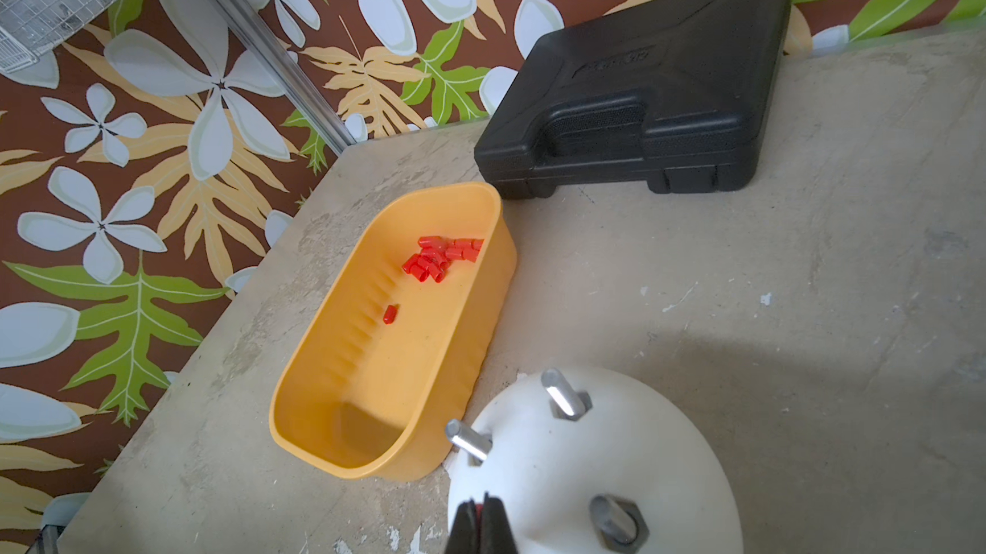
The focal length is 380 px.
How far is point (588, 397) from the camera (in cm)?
14.5
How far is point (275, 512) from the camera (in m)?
0.344
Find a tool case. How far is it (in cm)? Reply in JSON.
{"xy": [637, 96], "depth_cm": 29.6}
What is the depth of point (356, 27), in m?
0.559
